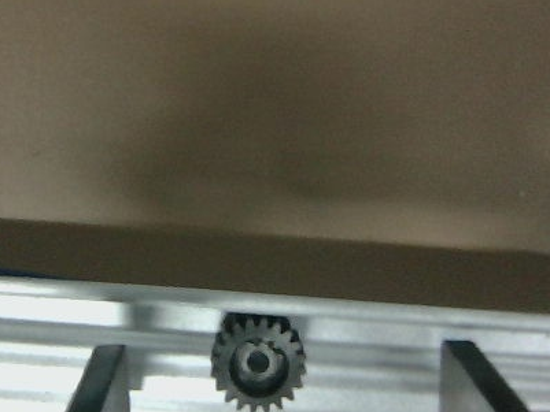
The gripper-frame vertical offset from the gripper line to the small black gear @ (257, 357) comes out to 0.9 centimetres up.
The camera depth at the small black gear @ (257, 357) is 14.7 centimetres.
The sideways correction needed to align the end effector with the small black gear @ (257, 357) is 0.7 centimetres to the left.
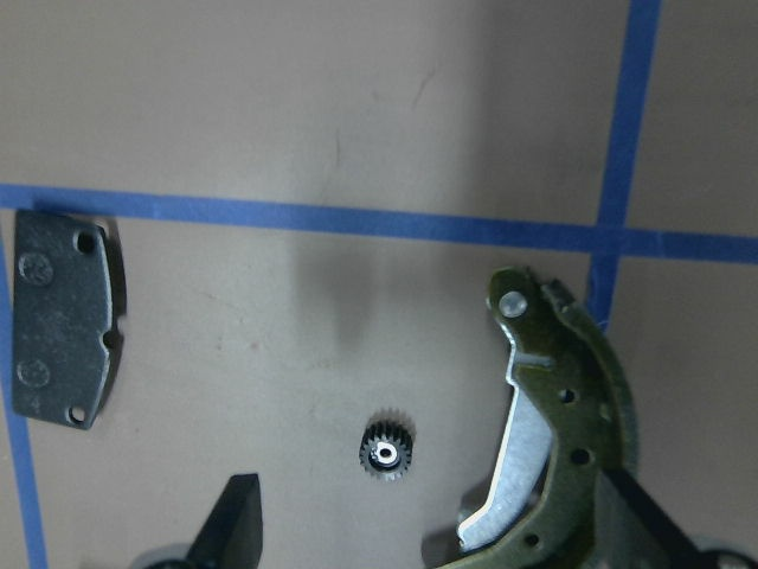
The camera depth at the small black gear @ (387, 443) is 22.3 centimetres.
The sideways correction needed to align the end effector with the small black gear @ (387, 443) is 1.1 centimetres to the left.
